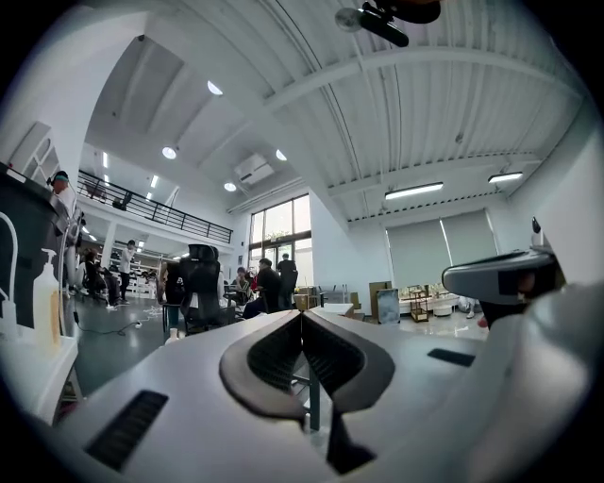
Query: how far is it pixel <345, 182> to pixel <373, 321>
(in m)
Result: 3.232 m
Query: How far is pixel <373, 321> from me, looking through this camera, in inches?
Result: 118.5 in
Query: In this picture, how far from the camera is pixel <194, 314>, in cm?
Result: 118.7 cm
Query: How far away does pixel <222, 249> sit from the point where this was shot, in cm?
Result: 612.9 cm
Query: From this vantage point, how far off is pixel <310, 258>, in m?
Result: 4.916 m
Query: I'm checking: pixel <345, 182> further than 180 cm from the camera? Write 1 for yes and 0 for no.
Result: 1
